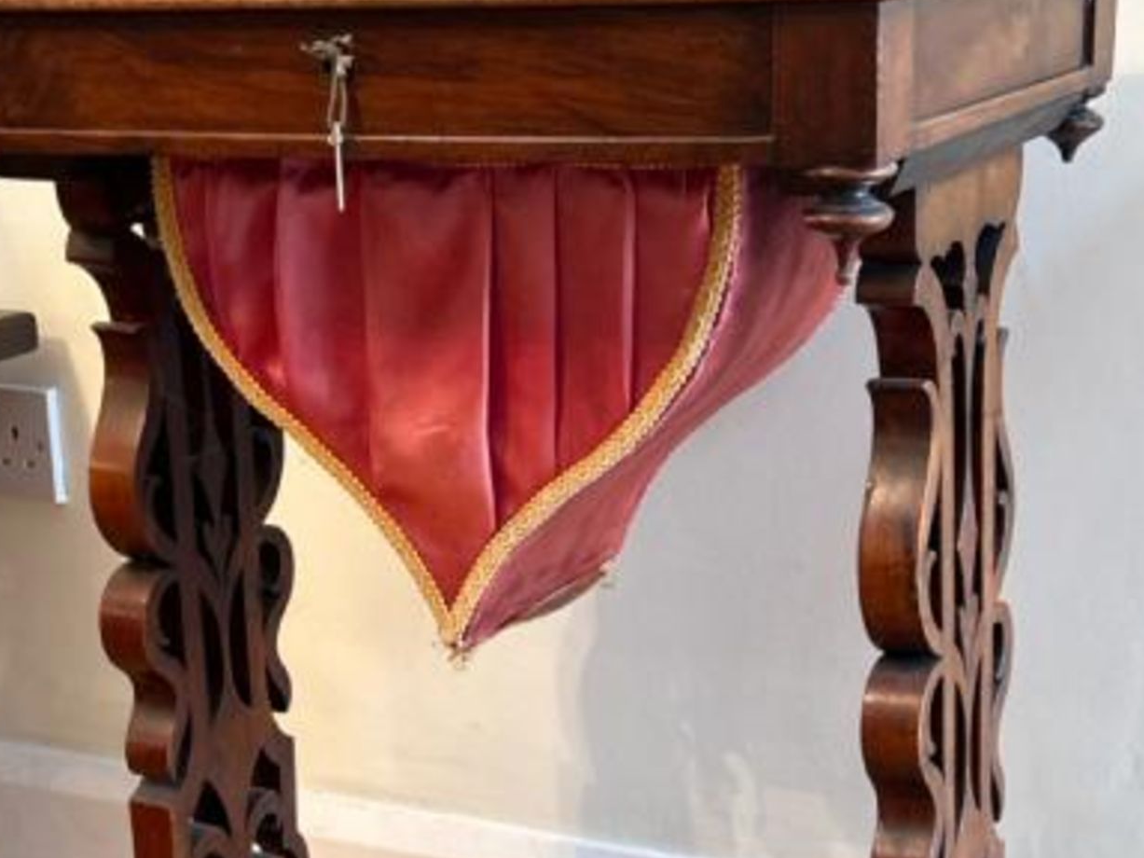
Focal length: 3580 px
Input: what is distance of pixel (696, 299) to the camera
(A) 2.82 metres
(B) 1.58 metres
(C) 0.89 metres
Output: B
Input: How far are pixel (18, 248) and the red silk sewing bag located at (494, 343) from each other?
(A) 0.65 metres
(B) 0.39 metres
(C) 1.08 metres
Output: A
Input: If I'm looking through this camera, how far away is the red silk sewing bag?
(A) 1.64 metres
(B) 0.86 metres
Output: A
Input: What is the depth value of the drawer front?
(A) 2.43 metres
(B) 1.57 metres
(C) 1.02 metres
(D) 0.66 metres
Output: B
